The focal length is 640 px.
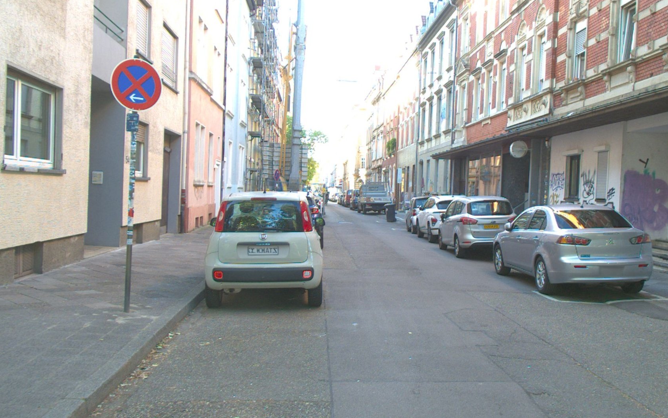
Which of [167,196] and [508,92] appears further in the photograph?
[508,92]

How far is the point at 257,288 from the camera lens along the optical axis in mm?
8409

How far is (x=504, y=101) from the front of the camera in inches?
1047

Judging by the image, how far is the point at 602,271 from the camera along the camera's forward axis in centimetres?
1003

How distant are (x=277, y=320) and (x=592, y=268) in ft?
17.3

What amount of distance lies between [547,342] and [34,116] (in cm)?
937

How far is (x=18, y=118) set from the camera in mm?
9151

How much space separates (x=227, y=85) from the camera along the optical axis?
29.7m

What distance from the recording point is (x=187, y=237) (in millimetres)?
19539

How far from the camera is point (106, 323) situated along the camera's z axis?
699 cm

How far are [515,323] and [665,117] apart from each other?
8.96m

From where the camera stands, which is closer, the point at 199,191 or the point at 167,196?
the point at 167,196

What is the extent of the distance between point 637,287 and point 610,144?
283 inches

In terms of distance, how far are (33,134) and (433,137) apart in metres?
33.1

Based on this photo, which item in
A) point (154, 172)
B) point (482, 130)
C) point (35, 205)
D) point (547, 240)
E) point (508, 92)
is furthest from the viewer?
point (482, 130)

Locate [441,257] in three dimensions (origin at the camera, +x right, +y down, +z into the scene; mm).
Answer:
(2779, 1210, 16398)

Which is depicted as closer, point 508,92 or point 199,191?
point 199,191

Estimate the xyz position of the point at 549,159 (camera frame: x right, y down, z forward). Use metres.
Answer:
(7.19, -1.59, 21.02)

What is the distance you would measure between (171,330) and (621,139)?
13.3 metres

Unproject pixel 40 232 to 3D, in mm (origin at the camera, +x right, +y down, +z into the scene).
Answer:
(-4389, 338, 9712)

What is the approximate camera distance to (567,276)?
1026 cm

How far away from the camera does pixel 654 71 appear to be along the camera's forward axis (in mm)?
14806

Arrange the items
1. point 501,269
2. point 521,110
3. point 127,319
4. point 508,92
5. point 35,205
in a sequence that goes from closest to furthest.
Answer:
point 127,319 < point 35,205 < point 501,269 < point 521,110 < point 508,92
